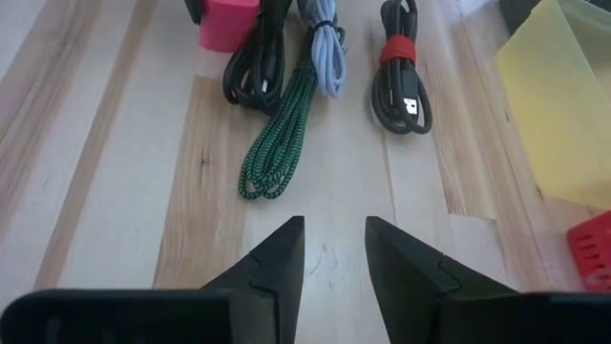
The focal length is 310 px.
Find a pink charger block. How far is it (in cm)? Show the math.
Pixel: (230, 14)
Endpoints: (200, 26), (252, 26)
Size in pixels = 252 − 200 = 52 px
True size ≈ 3.2 cm
Depth = focal length × true size ÷ size in pixels = 310 × 3.2 ÷ 52 = 19.1 cm
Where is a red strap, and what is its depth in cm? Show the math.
Pixel: (399, 48)
Endpoints: (382, 48), (416, 49)
Size in pixels = √((416 − 382)² + (49 − 48)²) = 34 px
True size ≈ 2.5 cm
Depth = focal length × true size ÷ size in pixels = 310 × 2.5 ÷ 34 = 22.8 cm
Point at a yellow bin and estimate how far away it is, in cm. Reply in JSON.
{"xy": [555, 55], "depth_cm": 25.8}
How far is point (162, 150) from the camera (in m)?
0.167
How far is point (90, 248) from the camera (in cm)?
13.7
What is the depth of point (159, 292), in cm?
3.6
